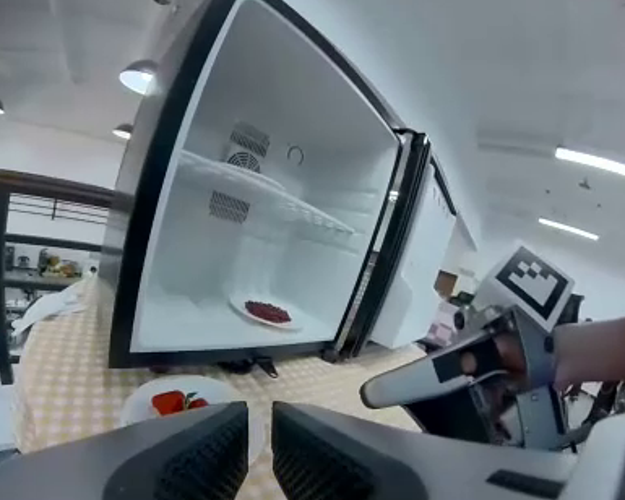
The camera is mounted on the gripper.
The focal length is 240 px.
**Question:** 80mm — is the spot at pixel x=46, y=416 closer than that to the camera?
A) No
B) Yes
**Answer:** A

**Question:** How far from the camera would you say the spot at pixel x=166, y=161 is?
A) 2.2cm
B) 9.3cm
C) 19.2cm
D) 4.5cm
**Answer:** C

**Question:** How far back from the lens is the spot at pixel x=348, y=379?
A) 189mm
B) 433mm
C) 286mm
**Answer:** B

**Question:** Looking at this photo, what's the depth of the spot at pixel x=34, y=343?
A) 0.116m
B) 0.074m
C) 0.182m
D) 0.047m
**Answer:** C

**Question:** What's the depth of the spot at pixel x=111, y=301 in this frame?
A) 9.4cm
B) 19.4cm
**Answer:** B

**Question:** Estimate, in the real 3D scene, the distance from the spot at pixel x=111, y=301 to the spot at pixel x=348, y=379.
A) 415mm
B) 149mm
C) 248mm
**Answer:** A

